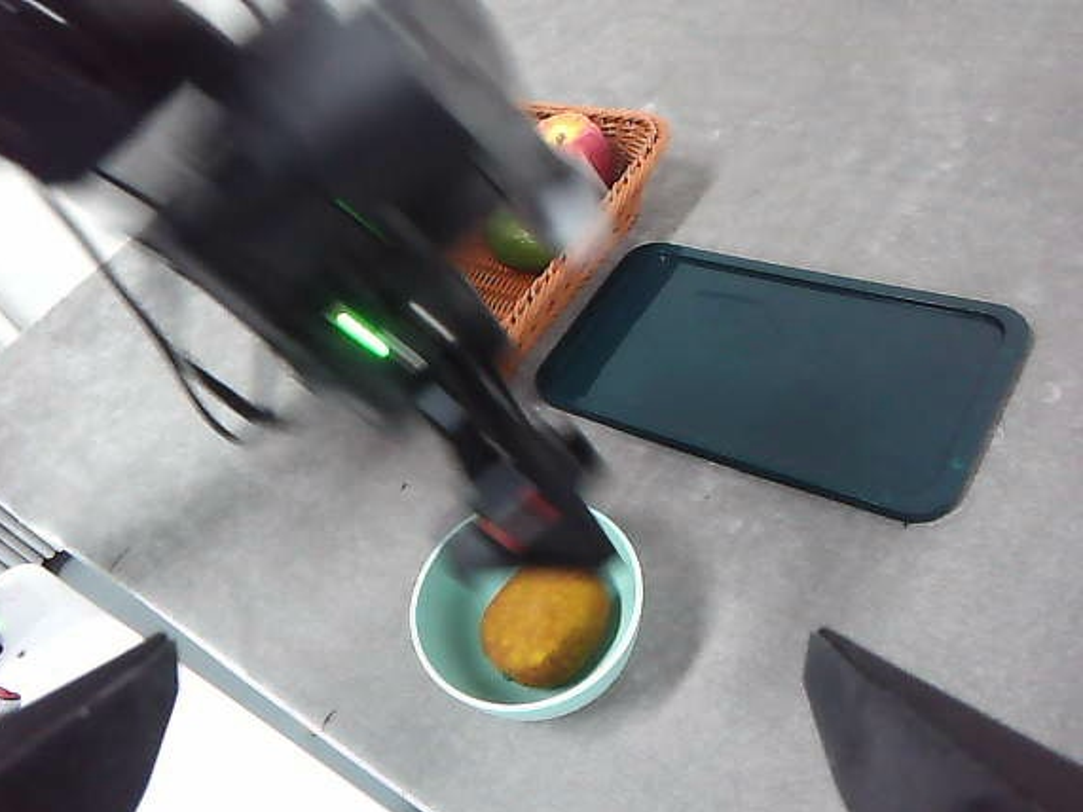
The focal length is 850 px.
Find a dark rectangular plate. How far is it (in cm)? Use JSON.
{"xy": [780, 370], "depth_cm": 53.3}
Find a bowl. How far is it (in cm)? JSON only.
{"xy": [440, 647], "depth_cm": 43.6}
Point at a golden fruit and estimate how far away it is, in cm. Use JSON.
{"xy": [543, 628], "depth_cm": 42.5}
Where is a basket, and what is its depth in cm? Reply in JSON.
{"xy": [638, 141], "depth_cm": 64.0}
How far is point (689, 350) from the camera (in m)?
0.565
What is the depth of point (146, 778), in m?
0.115
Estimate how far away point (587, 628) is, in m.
0.431
